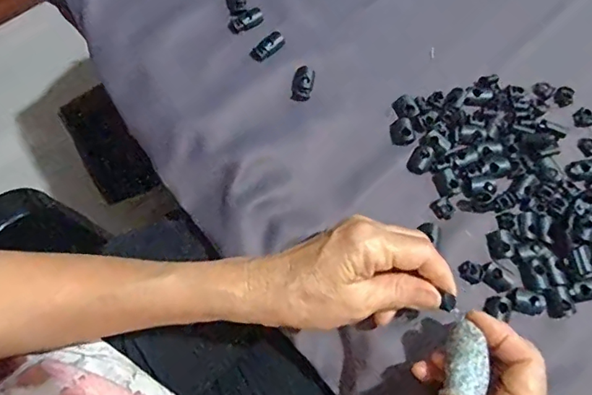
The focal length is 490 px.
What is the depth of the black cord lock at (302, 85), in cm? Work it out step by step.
Edge pixels: (307, 66), (297, 101)
True span ≈ 3.0 cm
Span in pixels = √((307 - 297)² + (101 - 66)²) = 36 px
Distance = focal length · true span / span in pixels = 490 · 3.0 / 36 = 40.8 cm
